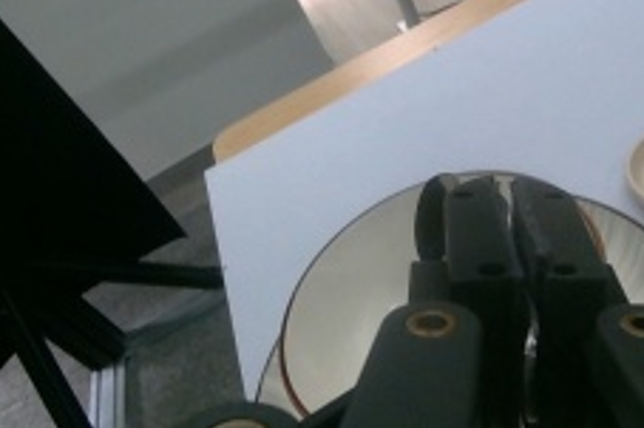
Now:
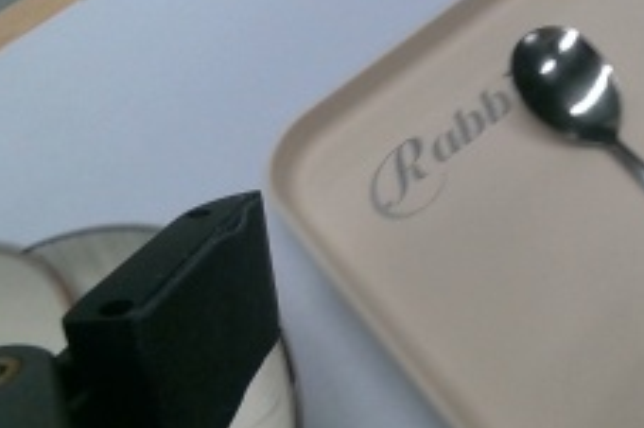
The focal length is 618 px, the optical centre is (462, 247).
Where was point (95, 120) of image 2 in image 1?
[459, 130]
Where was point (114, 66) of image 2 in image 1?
[471, 95]
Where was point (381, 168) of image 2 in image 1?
out of view
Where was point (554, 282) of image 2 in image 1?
out of view
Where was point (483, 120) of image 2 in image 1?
out of view
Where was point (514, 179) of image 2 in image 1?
out of view
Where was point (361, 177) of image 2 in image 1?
out of view
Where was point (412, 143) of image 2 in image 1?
out of view
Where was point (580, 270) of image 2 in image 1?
out of view
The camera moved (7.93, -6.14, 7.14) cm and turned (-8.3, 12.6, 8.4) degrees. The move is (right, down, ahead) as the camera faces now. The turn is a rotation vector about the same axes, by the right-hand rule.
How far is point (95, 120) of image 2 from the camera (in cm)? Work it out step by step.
Same point in image 1: (459, 130)
Lens distortion: small
Corrected for the turn = (459, 130) rotated by (8.3, -12.6, -8.4) degrees = (293, 41)
Disparity in x = 293 - 95 = 198 px
Pixels from centre = 293 - 462 = -169 px
Depth = (focal length * move right - pixels from centre * move ahead) / disparity = (618 * 7.93 - (-169) * 7.14) / 198 = (4900.74 - (-1206.66)) / 198 = 6107.4 / 198 = 30.8 cm
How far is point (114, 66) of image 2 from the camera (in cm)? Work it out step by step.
Same point in image 1: (471, 95)
Lens distortion: small
Corrected for the turn = (471, 95) rotated by (8.3, -12.6, -8.4) degrees = (299, 1)
Disparity in x = 299 - 114 = 185 px
Pixels from centre = 299 - 462 = -163 px
Depth = (focal length * move right - pixels from centre * move ahead) / disparity = (618 * 7.93 - (-163) * 7.14) / 185 = (4900.74 - (-1163.82)) / 185 = 6064.56 / 185 = 32.8 cm
